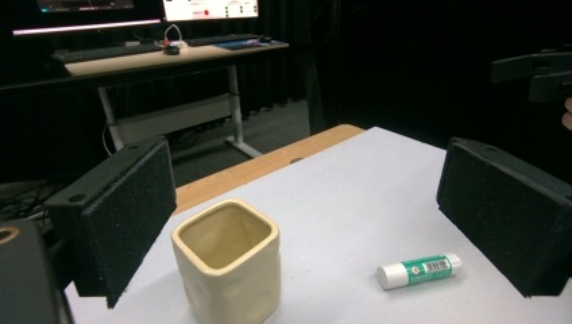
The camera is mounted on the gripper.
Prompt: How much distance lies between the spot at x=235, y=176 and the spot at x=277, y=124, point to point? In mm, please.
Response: roughly 1867 millimeters

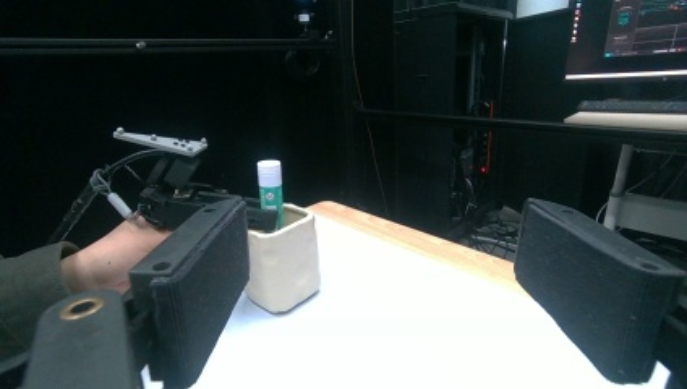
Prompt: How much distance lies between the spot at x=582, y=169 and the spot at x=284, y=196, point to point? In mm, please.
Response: roughly 1326 millimeters

